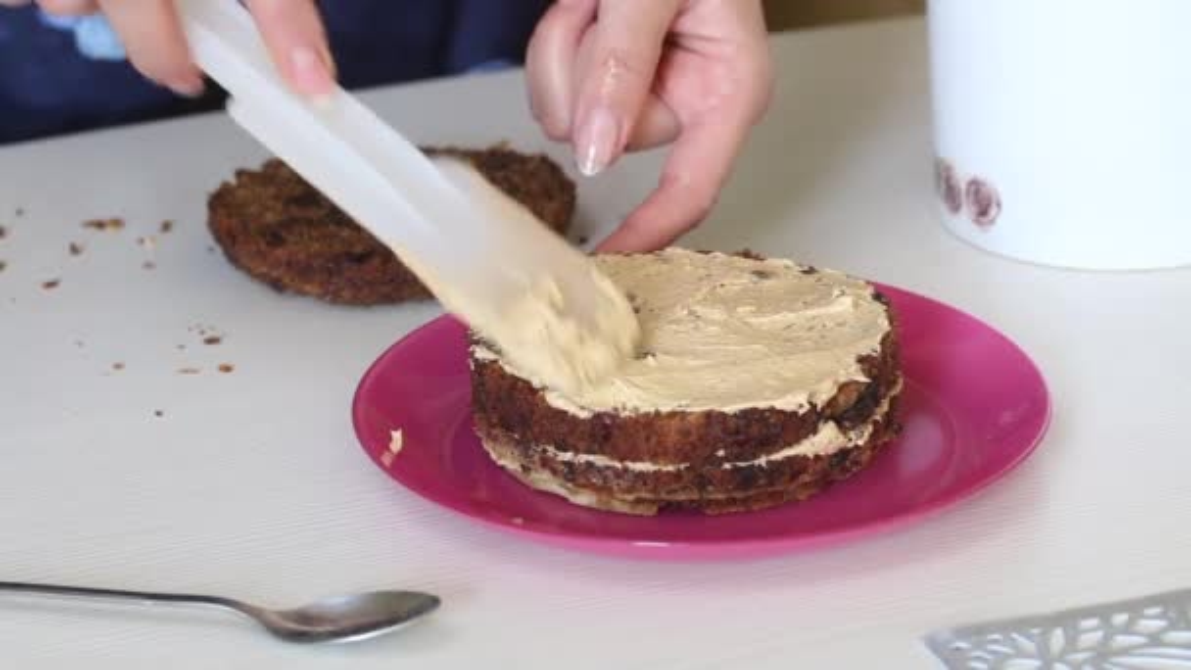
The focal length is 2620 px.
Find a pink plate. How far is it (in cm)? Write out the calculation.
Position in the image: (900, 486)
Edges: (371, 457), (1041, 433)
Size in pixels = √((1041 - 371)² + (457 - 433)²) = 670 px
Actual size ≈ 25.0 cm
Distance = focal length · actual size / size in pixels = 2620 · 25.0 / 670 = 97.8 cm
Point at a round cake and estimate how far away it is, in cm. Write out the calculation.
Position in the image: (706, 390)
Edges: (482, 441), (894, 351)
Size in pixels = √((894 - 482)² + (441 - 351)²) = 422 px
Actual size ≈ 15.1 cm
Distance = focal length · actual size / size in pixels = 2620 · 15.1 / 422 = 93.7 cm
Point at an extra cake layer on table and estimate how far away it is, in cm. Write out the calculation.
Position in the image: (337, 245)
Edges: (220, 245), (572, 194)
Size in pixels = √((572 - 220)² + (245 - 194)²) = 356 px
Actual size ≈ 15.7 cm
Distance = focal length · actual size / size in pixels = 2620 · 15.7 / 356 = 115.5 cm
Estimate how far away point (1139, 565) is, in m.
0.904
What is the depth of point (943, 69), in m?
1.149
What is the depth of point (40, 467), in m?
1.005
